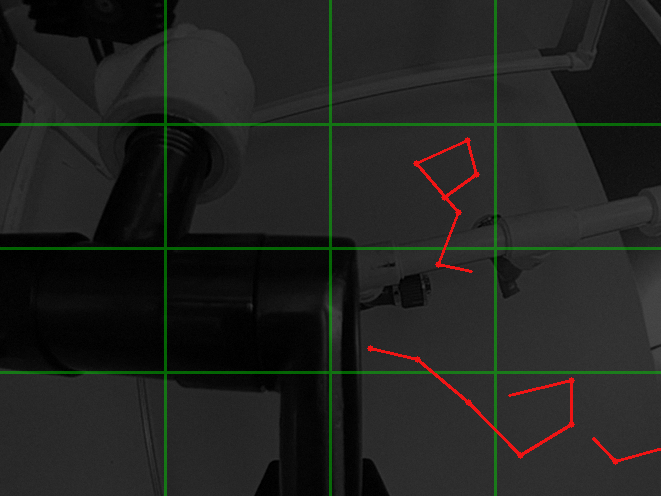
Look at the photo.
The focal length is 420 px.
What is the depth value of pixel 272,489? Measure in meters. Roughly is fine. I'd estimate 0.07 metres.
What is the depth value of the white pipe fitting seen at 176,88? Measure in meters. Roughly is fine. Close to 0.08 metres.
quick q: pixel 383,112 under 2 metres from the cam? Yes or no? Yes
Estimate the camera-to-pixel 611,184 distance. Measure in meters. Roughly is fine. 0.73 metres.
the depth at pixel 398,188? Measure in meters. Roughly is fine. Pixel 398,188 sits about 0.75 metres away.
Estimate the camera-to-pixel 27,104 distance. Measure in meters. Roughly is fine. I'd say 0.50 metres.
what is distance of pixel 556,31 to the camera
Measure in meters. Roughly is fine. 0.73 metres or so.
